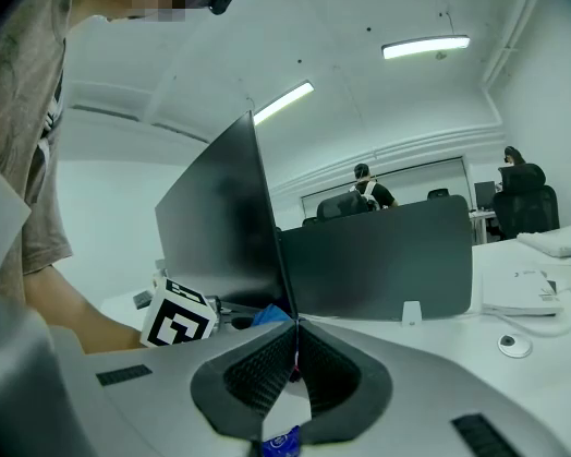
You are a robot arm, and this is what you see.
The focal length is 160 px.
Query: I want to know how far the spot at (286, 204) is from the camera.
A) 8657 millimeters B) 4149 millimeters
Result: B
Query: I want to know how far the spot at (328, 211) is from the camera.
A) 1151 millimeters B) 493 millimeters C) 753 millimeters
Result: A
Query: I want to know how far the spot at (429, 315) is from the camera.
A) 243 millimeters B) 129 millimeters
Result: A
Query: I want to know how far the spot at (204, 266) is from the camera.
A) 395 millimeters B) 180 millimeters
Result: A
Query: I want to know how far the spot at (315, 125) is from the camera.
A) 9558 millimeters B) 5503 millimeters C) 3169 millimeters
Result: C
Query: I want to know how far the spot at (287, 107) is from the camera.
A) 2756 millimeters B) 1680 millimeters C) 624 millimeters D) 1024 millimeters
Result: A
